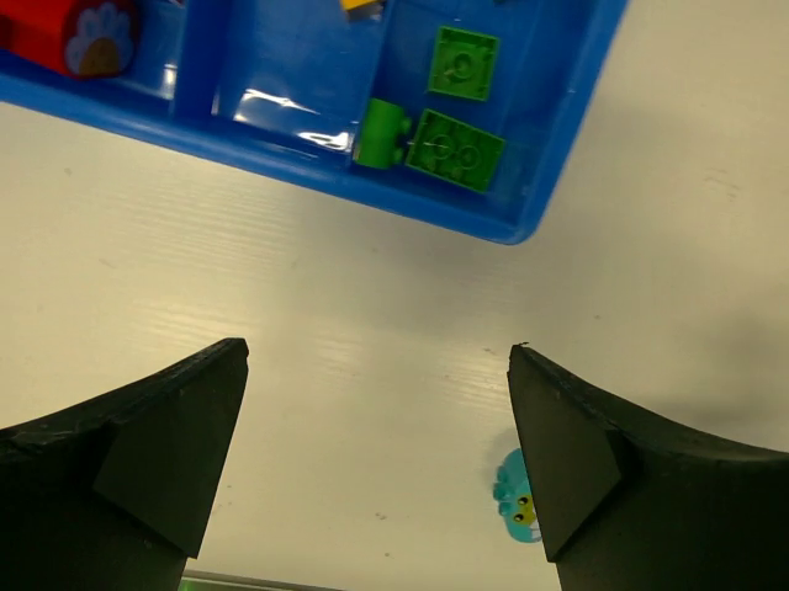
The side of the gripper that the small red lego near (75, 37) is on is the left.
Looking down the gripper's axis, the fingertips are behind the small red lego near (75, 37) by 13.7 cm.
